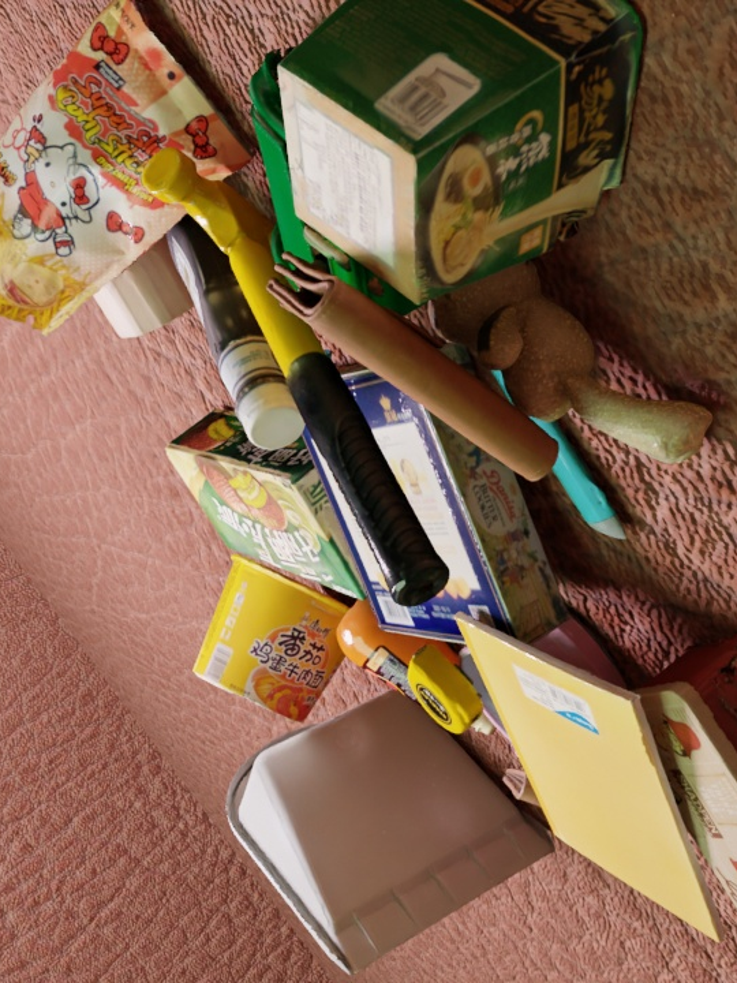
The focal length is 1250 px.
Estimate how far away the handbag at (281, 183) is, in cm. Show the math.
Edge pixels: (265, 55), (407, 314)
Physical size ≈ 15.4 cm
Size in pixels = sqrt((407 - 265)^2 + (314 - 55)^2) = 295 px
Distance from the camera = focal length * physical size / size in pixels = 1250 * 15.4 / 295 = 65.3 cm
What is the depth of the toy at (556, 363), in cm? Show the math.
Edge pixels: (467, 284), (683, 462)
Physical size ≈ 13.3 cm
Size in pixels = sqrt((683 - 467)^2 + (462 - 284)^2) = 280 px
Distance from the camera = focal length * physical size / size in pixels = 1250 * 13.3 / 280 = 59.4 cm
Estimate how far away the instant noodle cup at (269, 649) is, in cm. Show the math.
Edge pixels: (216, 605), (343, 660)
Physical size ≈ 12.1 cm
Size in pixels = sqrt((343 - 216)^2 + (660 - 605)^2) = 138 px
Distance from the camera = focal length * physical size / size in pixels = 1250 * 12.1 / 138 = 109.6 cm
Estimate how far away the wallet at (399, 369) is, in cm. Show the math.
Edge pixels: (275, 268), (553, 462)
Physical size ≈ 15.7 cm
Size in pixels = sqrt((553 - 275)^2 + (462 - 268)^2) = 339 px
Distance from the camera = focal length * physical size / size in pixels = 1250 * 15.7 / 339 = 57.9 cm
